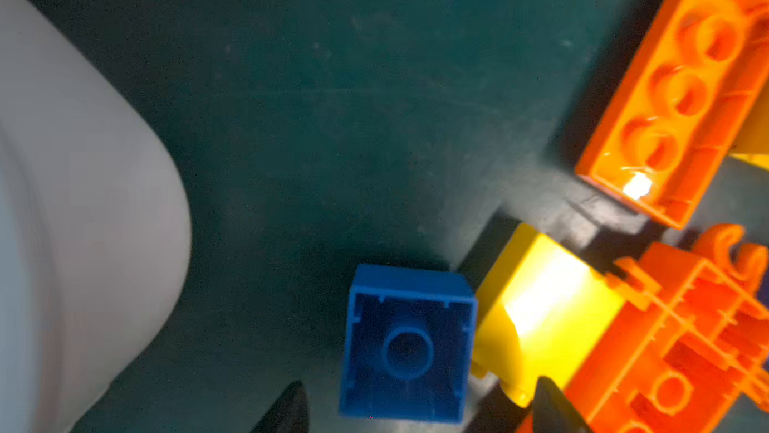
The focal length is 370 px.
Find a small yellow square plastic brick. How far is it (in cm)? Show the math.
Pixel: (550, 306)
Edge pixels: (498, 377), (576, 257)
Size in pixels = √((576 − 498)² + (377 − 257)²) = 143 px
Real size ≈ 3.7 cm
Depth = focal length × real size ÷ size in pixels = 370 × 3.7 ÷ 143 = 9.6 cm
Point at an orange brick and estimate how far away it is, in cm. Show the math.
Pixel: (713, 43)
Edge pixels: (634, 57), (745, 116)
Size in pixels = √((745 − 634)² + (116 − 57)²) = 126 px
Real size ≈ 3.4 cm
Depth = focal length × real size ÷ size in pixels = 370 × 3.4 ÷ 126 = 10.0 cm
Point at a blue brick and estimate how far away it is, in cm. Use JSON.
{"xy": [412, 310], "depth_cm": 10.3}
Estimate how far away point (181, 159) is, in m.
0.107
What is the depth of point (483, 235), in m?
0.115
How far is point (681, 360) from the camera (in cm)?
10.9
